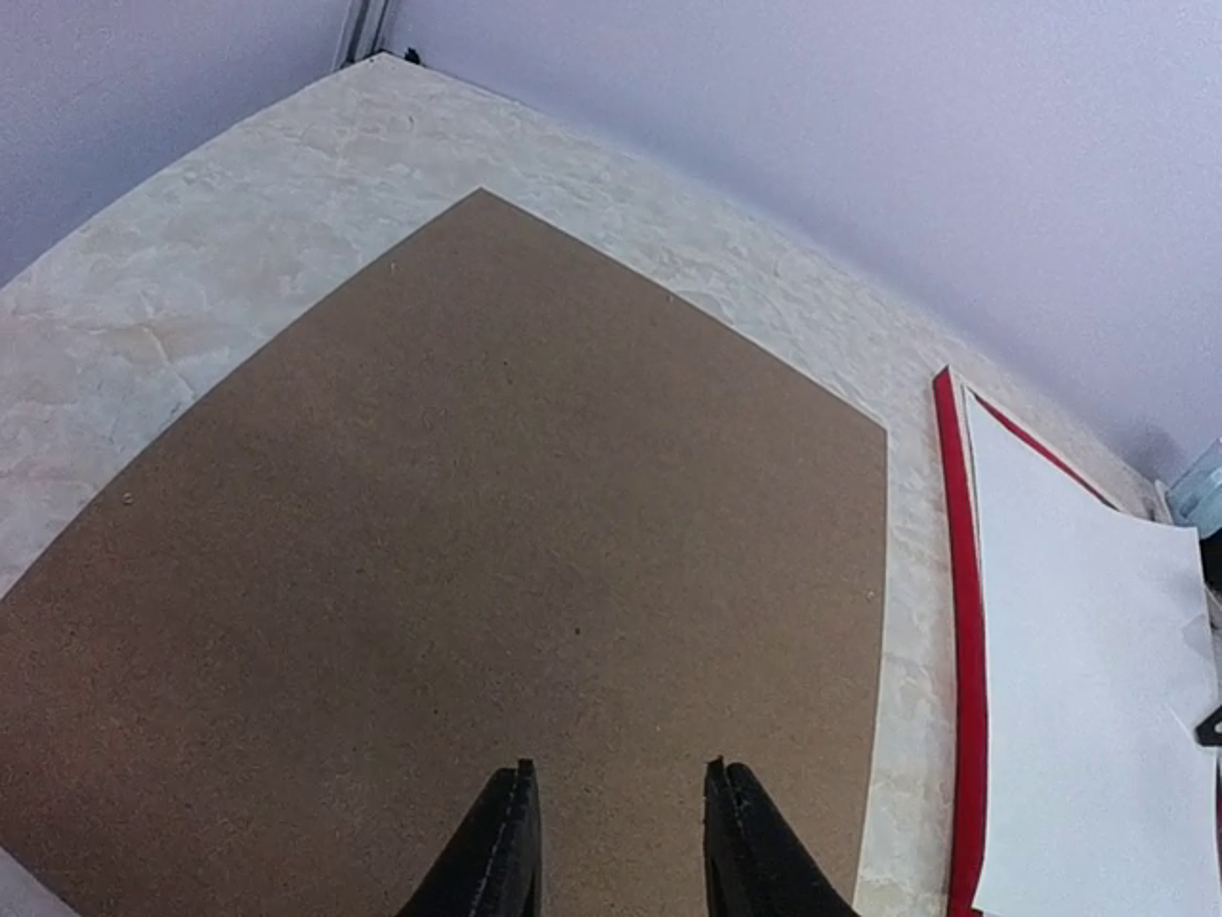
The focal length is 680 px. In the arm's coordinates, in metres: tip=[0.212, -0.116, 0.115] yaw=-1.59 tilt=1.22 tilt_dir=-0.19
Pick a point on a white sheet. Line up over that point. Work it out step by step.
White sheet: pixel (1100, 679)
Going straight down, the gripper lands at: (464, 865)
Error right in the image ~ 0.409 m
Error up in the image ~ 0.099 m
Image right, in the arm's axes = (cos(yaw), sin(yaw)) = (cos(-1.59), sin(-1.59)) = (-0.019, -1.000)
Image up, in the arm's axes = (-sin(yaw), cos(yaw)) = (1.000, -0.019)
Move = error right * image right + error up * image up = 0.409 * (-0.019, -1.000) + 0.099 * (1.000, -0.019) = (0.091, -0.411) m
Goal = tip + move = (0.212, -0.116) + (0.091, -0.411) = (0.303, -0.527) m
Length of the move = sqrt(0.091**2 + (-0.411)**2) = 0.421 m
Lined up before moving (within 0.02 m)? 0.421 >= 0.02, so no
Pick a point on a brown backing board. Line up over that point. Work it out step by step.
Brown backing board: pixel (506, 511)
Going straight down, the gripper lands at: (464, 865)
Error right in the image ~ 0.005 m
Error up in the image ~ 0.130 m
Image right, in the arm's axes = (cos(yaw), sin(yaw)) = (cos(-1.59), sin(-1.59)) = (-0.019, -1.000)
Image up, in the arm's axes = (-sin(yaw), cos(yaw)) = (1.000, -0.019)
Move = error right * image right + error up * image up = 0.005 * (-0.019, -1.000) + 0.130 * (1.000, -0.019) = (0.130, -0.007) m
Goal = tip + move = (0.212, -0.116) + (0.130, -0.007) = (0.342, -0.123) m
Length of the move = sqrt(0.130**2 + (-0.007)**2) = 0.130 m
Lined up before moving (within 0.02 m)? 0.130 >= 0.02, so no
